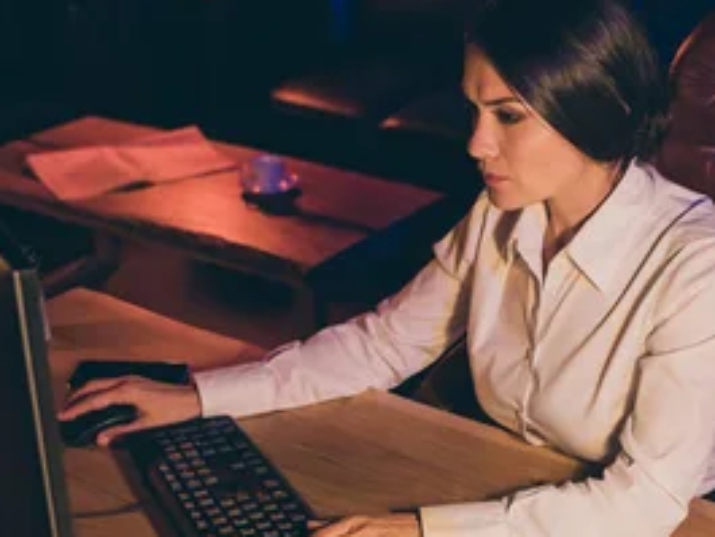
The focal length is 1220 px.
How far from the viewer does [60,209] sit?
263 cm

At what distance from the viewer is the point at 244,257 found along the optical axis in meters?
2.46

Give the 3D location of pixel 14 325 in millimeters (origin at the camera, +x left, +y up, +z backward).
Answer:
(229, -39, -837)

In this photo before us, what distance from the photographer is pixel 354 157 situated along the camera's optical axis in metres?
3.92

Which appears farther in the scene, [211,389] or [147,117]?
[147,117]

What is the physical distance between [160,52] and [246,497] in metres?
3.98

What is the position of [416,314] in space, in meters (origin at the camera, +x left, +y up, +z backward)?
(-0.08, -0.06, -1.67)

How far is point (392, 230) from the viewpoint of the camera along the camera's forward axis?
101 inches

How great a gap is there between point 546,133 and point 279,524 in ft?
1.80

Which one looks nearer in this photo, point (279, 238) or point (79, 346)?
point (79, 346)

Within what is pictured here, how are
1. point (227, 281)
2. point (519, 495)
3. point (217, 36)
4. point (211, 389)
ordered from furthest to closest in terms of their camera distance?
point (217, 36) → point (227, 281) → point (211, 389) → point (519, 495)

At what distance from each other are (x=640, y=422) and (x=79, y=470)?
640mm

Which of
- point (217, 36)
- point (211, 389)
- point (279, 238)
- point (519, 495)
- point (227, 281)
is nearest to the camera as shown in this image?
point (519, 495)

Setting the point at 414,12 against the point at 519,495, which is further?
the point at 414,12

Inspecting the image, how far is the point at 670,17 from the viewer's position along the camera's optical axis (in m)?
3.71

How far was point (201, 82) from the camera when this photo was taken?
4.26m

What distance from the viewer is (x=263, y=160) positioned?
2669 mm

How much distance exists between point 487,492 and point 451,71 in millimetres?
2958

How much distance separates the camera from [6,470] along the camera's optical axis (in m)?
0.94

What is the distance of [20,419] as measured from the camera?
878 mm

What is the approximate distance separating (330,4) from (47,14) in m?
0.97

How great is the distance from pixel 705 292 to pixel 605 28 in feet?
1.07

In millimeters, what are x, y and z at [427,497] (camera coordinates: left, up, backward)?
(-77, -253, -1332)
